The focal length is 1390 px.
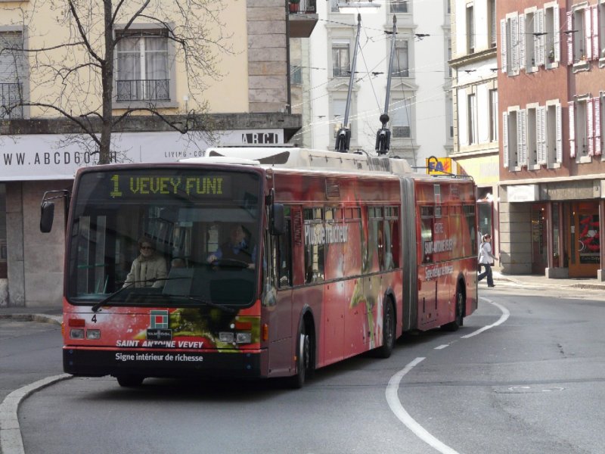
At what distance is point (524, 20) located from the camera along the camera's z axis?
173 feet

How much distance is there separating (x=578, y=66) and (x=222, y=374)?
3679cm

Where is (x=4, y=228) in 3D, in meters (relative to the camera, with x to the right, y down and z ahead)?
(-7.03, 0.04, 32.78)

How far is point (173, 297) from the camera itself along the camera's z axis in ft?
47.1

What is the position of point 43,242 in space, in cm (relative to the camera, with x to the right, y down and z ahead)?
(-608, 36, 3256)

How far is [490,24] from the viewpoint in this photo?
189ft

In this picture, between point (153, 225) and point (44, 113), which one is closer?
point (153, 225)

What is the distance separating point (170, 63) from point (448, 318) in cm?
1029

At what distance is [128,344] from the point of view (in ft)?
47.3

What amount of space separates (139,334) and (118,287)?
567 millimetres

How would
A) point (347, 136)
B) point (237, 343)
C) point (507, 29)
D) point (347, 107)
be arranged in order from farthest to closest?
1. point (507, 29)
2. point (347, 107)
3. point (347, 136)
4. point (237, 343)

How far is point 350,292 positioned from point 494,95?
133 ft

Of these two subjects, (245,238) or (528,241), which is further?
(528,241)

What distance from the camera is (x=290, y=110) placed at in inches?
1261

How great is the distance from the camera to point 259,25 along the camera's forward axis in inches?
1251

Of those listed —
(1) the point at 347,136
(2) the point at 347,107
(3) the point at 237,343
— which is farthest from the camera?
(2) the point at 347,107

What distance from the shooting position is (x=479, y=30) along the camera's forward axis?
58812 mm

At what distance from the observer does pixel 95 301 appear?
47.9 ft

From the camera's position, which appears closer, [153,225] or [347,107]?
[153,225]

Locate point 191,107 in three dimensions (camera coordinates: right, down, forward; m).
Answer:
(-2.55, -2.76, 31.91)

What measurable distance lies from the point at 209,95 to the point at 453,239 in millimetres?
8742

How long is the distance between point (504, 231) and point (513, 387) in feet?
132

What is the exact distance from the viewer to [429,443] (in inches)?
429
